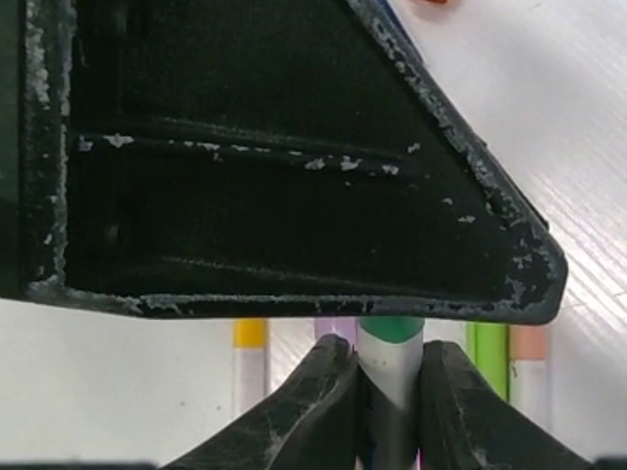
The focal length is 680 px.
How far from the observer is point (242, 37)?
0.097 meters

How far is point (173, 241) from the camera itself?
104 millimetres

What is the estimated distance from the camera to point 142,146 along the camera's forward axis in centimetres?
9.9

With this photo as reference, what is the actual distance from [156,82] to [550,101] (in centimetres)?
19.0

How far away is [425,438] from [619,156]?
0.161 metres

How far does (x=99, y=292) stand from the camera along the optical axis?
9.8 cm

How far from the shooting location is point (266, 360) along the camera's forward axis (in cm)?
27.8

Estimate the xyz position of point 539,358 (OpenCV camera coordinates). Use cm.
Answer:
(8.0, 4.3, 22.9)

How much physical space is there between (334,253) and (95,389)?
233 mm

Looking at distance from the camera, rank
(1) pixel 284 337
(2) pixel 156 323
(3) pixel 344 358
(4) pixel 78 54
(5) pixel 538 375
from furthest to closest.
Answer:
(2) pixel 156 323, (1) pixel 284 337, (5) pixel 538 375, (3) pixel 344 358, (4) pixel 78 54

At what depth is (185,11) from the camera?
96 mm

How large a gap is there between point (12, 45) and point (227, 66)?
2.6 cm

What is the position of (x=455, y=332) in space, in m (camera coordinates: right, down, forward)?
(0.053, 0.037, 0.249)

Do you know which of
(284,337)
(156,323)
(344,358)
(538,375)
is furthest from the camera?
(156,323)

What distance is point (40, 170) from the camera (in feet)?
0.299

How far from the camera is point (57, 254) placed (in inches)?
3.73

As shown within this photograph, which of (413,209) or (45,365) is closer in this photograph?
(413,209)

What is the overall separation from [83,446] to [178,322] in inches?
2.76

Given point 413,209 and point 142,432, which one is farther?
point 142,432

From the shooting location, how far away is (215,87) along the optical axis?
0.325 feet

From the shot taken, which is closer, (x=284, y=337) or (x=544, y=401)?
(x=544, y=401)

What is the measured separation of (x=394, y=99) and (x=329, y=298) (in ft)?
0.106

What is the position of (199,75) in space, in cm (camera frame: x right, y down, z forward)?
(-1.6, -2.2, 9.9)
